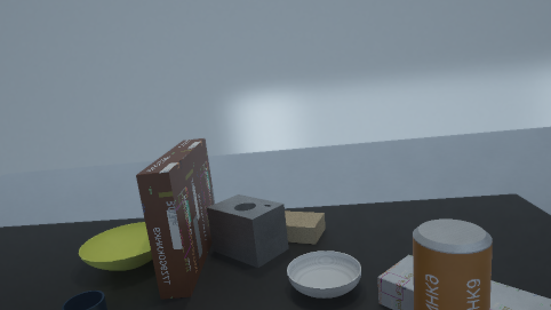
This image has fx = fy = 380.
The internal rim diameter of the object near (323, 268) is 3.4 inches.
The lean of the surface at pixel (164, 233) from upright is 0 degrees.
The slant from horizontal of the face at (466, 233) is 0 degrees.
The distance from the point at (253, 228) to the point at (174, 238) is 4.3 inches.
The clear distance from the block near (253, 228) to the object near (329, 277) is 2.3 inches.
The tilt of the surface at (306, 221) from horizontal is 1 degree.
